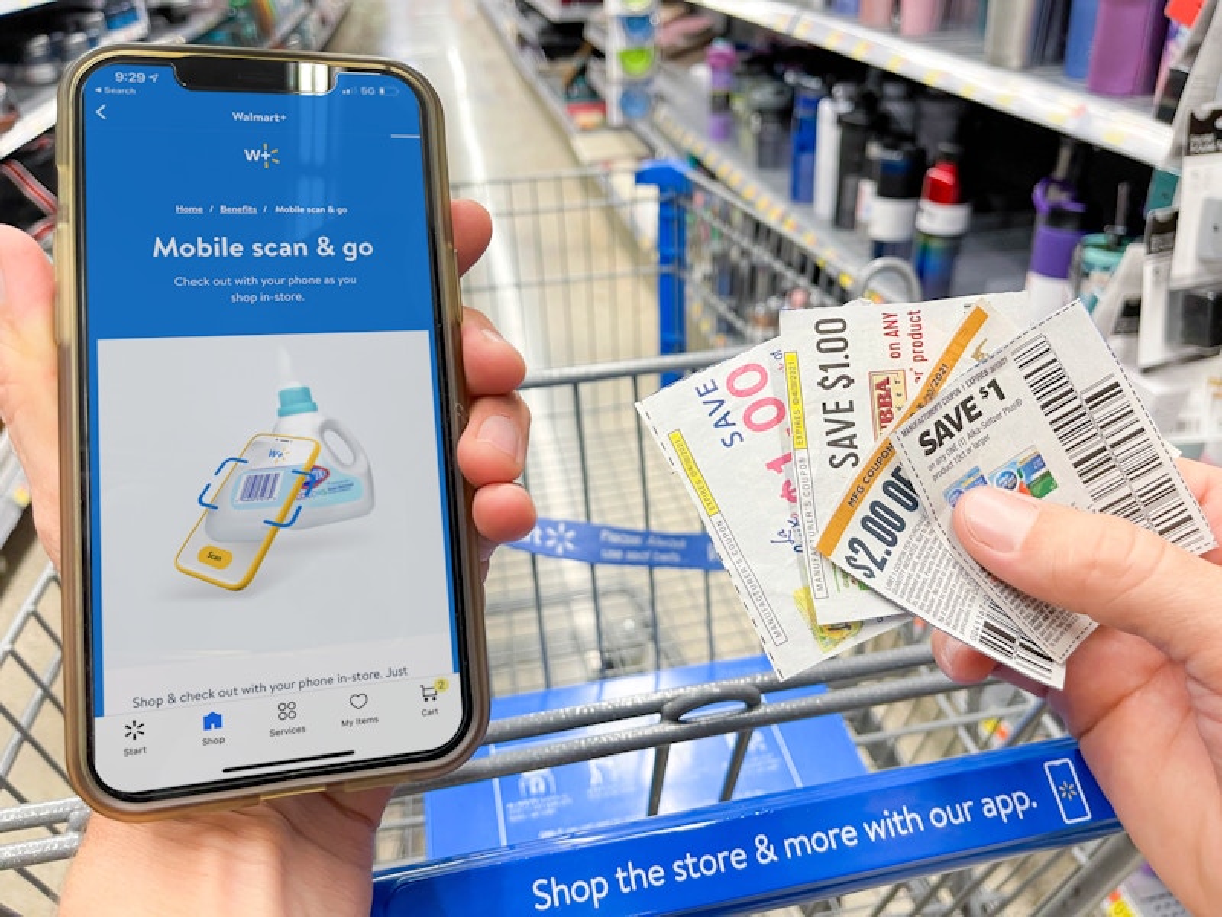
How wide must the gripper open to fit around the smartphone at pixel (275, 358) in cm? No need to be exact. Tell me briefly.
Somewhere near 9 centimeters.
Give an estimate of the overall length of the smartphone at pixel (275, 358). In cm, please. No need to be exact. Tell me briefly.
Roughly 17 centimeters.
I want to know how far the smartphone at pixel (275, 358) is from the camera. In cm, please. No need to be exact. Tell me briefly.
That's 26 centimeters.
